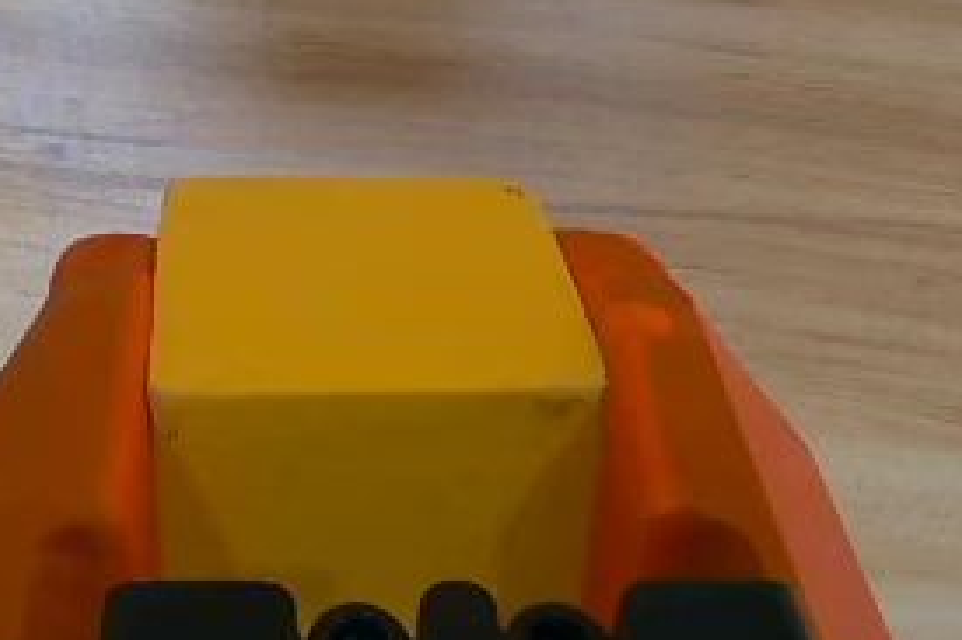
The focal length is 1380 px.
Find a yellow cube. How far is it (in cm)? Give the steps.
Position in the image: (376, 344)
Endpoints: (152, 402), (599, 402)
Span in the image = 599 - 152 = 447 px
Real span ≈ 3.8 cm
Distance = focal length * real span / span in the image = 1380 * 3.8 / 447 = 11.7 cm
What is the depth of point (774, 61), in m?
0.221
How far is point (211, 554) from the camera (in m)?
0.123
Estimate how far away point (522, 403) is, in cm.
11.7
